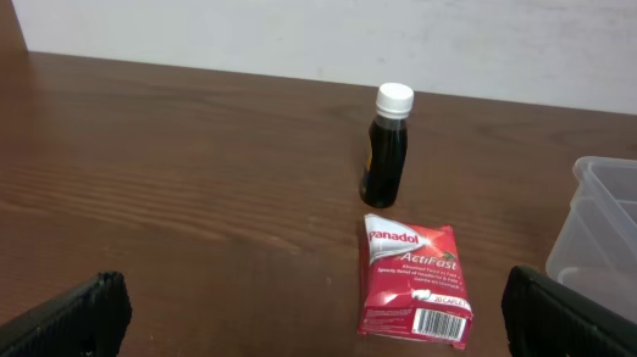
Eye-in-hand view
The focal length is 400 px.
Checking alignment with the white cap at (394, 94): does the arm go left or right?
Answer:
That's right.
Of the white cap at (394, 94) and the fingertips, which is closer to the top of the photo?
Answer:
The white cap at (394, 94) is closer to the top edge than the fingertips.
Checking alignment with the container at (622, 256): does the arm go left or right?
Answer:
That's right.
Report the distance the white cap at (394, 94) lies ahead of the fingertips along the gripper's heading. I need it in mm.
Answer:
Roughly 238 millimeters.
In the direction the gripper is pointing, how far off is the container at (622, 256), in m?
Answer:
Something like 0.101 meters.
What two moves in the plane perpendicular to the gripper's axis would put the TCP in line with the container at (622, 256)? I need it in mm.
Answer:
Move the gripper 178 millimeters right and 79 millimeters down.
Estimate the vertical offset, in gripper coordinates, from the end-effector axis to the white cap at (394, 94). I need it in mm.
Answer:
It's 29 millimeters down in the gripper's frame.
